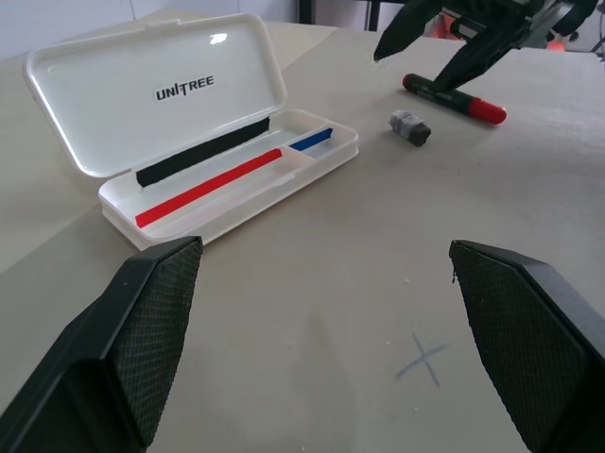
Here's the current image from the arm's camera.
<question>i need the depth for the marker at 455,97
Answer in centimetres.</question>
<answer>40.1 centimeters</answer>
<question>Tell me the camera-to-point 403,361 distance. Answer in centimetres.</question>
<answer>17.3 centimeters</answer>
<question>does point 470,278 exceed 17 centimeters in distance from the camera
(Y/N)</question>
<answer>N</answer>
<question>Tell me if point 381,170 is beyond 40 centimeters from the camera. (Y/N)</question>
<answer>N</answer>
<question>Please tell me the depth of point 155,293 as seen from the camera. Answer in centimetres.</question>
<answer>7.1 centimeters</answer>
